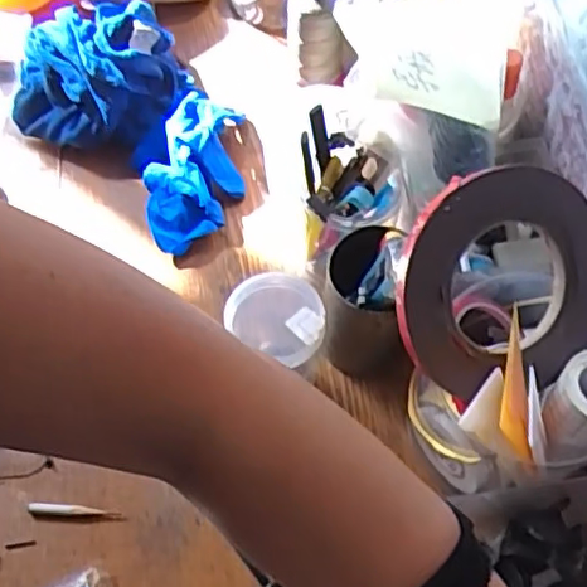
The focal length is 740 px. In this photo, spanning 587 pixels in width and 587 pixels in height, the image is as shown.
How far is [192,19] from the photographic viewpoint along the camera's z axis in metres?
0.758

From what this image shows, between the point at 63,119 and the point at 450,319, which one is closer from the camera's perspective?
the point at 450,319

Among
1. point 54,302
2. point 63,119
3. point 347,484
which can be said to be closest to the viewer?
point 54,302

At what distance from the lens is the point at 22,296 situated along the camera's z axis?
0.752 ft

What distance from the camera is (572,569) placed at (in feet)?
1.681

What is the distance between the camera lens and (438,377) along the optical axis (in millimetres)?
438

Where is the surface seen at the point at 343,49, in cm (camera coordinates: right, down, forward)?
(4.1, -20.1, 62.2)

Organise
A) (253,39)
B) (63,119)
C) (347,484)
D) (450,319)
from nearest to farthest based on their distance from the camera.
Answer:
1. (347,484)
2. (450,319)
3. (63,119)
4. (253,39)

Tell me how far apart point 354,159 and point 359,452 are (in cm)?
30.8

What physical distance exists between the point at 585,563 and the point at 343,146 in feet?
1.091

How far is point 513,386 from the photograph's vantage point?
41.7cm

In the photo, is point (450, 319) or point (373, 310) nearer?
point (450, 319)

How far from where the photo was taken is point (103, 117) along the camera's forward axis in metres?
0.642

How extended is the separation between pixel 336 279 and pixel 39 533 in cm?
27.3

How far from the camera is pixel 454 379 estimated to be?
44.0 centimetres

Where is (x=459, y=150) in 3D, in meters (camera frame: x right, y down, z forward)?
(0.109, -0.094, 0.500)

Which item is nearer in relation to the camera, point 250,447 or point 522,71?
point 250,447

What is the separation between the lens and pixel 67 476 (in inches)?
21.07

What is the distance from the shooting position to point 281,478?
0.853 ft

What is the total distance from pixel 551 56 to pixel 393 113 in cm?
13.1

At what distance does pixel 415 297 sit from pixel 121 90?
0.351 m

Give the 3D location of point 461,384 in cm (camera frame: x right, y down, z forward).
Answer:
(9.9, 5.4, 44.1)

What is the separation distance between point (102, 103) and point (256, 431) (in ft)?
1.501
